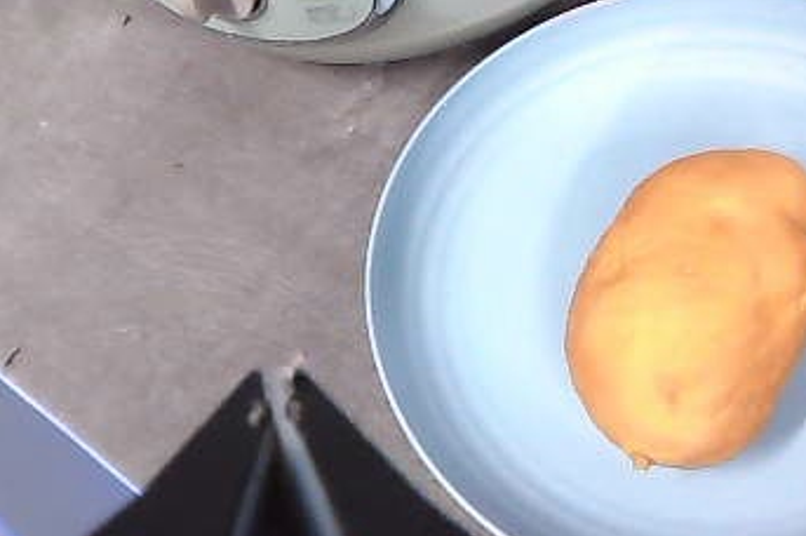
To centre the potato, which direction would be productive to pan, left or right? right
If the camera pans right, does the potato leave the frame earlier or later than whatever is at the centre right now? later
